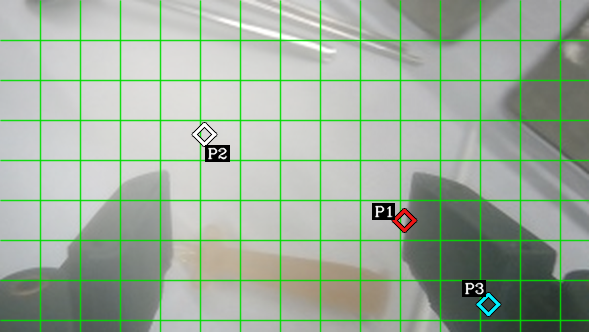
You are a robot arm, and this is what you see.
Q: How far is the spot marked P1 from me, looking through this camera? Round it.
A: Approx. 8 inches.
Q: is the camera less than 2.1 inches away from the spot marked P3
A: No.
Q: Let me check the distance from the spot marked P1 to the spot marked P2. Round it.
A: Approx. 4 inches.
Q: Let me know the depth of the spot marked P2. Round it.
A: Approx. 8 inches.
